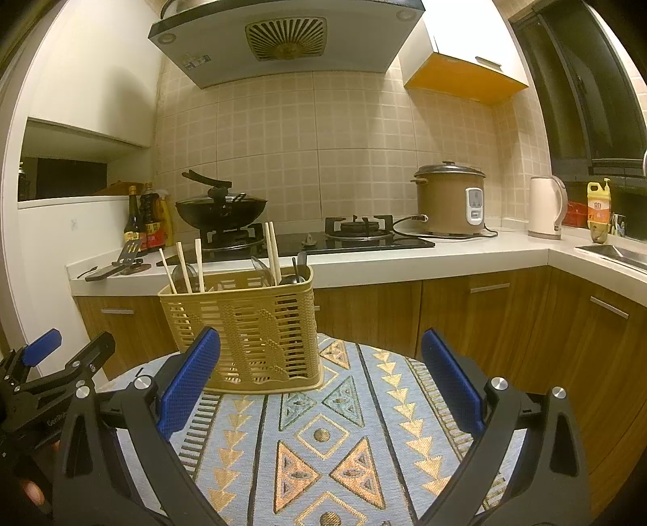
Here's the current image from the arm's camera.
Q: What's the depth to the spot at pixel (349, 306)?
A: about 52.5 centimeters
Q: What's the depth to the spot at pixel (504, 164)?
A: about 98.0 centimeters
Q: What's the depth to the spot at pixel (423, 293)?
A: about 53.2 centimeters
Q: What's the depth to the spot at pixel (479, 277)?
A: about 52.6 centimeters
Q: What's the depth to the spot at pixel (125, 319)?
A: about 50.9 centimeters
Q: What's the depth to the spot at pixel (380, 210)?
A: about 106.4 centimeters
